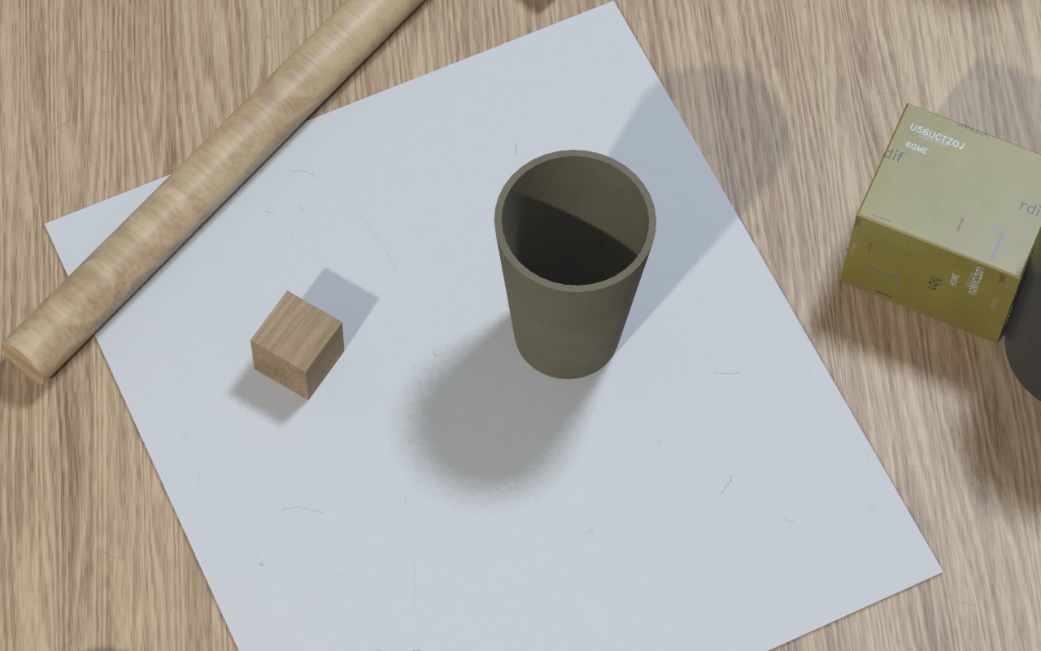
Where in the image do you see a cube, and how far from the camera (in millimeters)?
(298, 345), 1230 millimeters

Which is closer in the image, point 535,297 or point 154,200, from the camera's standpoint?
point 535,297

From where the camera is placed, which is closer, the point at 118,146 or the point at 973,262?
the point at 973,262

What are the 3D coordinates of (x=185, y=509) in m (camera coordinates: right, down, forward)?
(-0.142, 0.078, 1.226)

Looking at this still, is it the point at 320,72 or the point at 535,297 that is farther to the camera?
the point at 320,72

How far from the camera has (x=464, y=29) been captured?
1339 mm

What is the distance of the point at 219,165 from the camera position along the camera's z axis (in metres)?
1.275

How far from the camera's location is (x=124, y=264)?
1.253 meters

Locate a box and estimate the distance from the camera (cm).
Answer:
(947, 223), 122.6 cm

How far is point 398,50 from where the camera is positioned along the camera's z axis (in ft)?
4.372

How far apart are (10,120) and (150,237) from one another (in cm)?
10.3

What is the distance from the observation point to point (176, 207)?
126.5cm

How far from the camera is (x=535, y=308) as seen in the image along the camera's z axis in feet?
3.906

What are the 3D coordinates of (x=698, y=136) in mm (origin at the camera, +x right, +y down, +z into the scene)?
(81, -86, 1315)

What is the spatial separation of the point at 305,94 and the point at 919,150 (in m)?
0.274

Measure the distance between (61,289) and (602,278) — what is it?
0.765 ft

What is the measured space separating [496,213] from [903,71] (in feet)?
0.828

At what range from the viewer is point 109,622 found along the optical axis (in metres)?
1.204

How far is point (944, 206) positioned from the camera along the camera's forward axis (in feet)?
4.035
